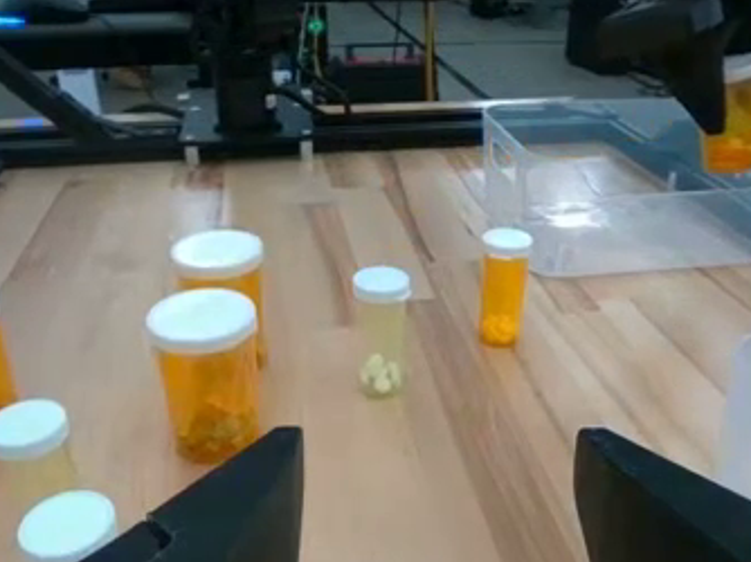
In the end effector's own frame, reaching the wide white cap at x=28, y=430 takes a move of 13.3 cm to the left, 6.5 cm down and 12.6 cm forward.
